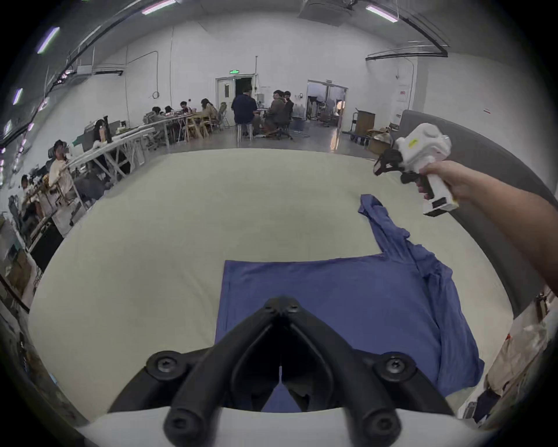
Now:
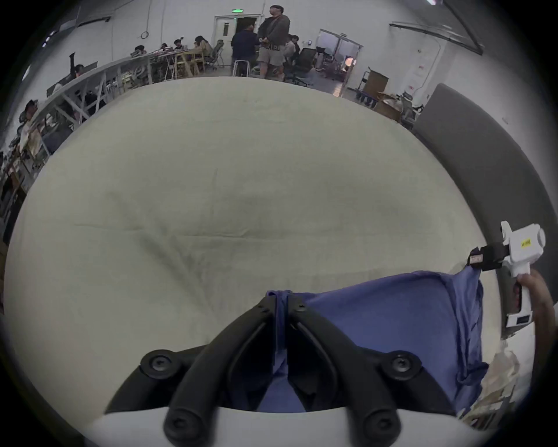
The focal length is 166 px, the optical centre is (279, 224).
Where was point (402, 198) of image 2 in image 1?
[352, 221]
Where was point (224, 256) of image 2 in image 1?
[238, 256]
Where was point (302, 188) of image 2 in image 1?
[277, 226]
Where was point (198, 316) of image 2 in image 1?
[225, 279]
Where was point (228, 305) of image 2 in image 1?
[239, 274]
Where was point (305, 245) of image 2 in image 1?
[276, 251]
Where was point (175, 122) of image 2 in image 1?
[204, 192]
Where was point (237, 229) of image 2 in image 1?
[244, 246]
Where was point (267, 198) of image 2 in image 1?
[259, 232]
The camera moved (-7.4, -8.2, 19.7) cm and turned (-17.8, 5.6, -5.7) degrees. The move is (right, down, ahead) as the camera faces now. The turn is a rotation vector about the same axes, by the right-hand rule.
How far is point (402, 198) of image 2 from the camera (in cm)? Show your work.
In image 1: (352, 221)
Lens distortion: too large to triangulate
Estimated depth ≈ 28.7 cm
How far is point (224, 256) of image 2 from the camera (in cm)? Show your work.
In image 1: (238, 256)
Lens distortion: small
Corrected for the turn = (238, 256) rotated by (17.8, -5.6, 5.7) degrees = (220, 199)
Disparity in y = 199 − 256 = -57 px
Pixels from centre = 199 − 224 = -25 px
Depth = (focal length × move down − pixels from centre × move ahead) ÷ disparity = (166 × (-8.2) − (-25) × 19.7) ÷ (-57) = (-1361.2 − (-492.5)) ÷ (-57) = -868.7 ÷ (-57) = 15.2 cm
